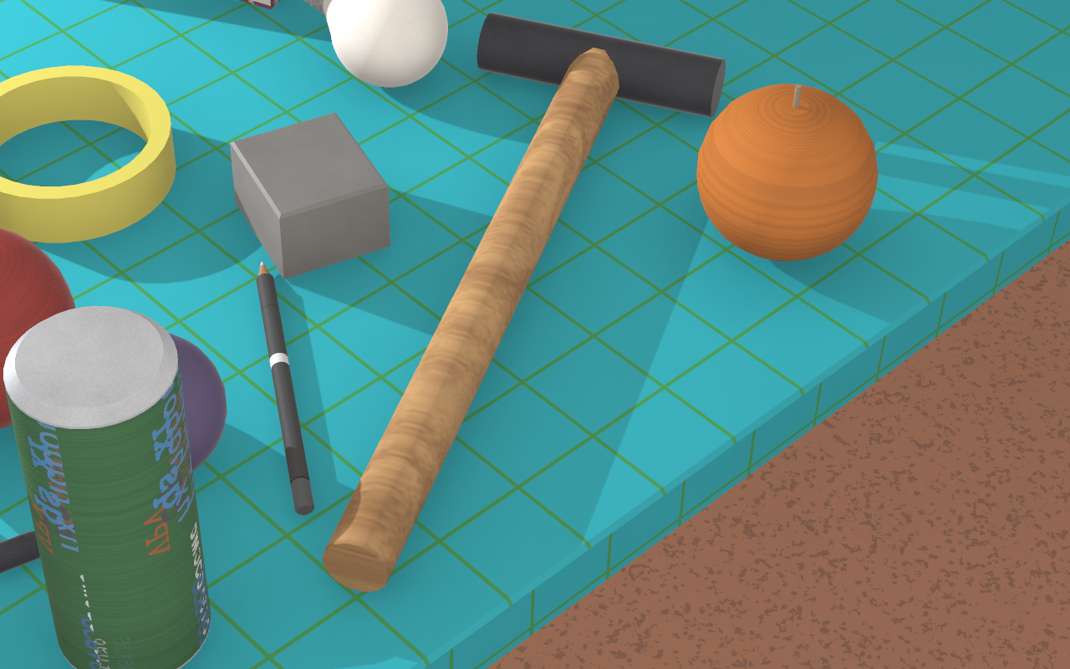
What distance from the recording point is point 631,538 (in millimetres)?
800

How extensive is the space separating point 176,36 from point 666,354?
0.30 metres

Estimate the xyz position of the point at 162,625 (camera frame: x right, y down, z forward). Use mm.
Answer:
(-124, 97, 709)

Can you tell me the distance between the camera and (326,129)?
0.90m

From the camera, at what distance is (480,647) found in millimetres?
760

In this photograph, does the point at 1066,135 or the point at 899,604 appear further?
the point at 899,604

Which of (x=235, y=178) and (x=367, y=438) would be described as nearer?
(x=367, y=438)

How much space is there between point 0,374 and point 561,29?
12.71 inches

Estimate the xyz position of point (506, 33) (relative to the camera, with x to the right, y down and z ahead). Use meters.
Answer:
(-0.013, -0.136, 0.966)

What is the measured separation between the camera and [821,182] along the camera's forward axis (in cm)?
84.8

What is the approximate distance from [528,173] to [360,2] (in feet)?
0.39

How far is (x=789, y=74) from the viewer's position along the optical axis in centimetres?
99.1

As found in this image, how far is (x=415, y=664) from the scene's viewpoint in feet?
2.42

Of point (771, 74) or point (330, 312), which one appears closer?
point (330, 312)

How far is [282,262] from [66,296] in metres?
0.10

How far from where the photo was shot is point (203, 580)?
2.374ft

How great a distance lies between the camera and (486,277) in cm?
84.6
